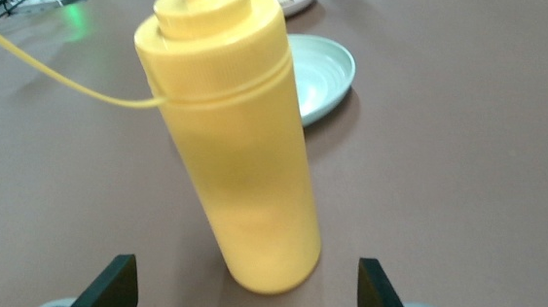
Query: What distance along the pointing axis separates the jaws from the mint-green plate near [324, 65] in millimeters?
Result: 277 millimetres
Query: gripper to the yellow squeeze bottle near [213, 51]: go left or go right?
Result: Left
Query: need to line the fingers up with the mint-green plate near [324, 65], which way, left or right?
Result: Right
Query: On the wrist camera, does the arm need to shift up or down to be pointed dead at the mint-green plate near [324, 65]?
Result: Up
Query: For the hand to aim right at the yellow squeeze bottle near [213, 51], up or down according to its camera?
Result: Up
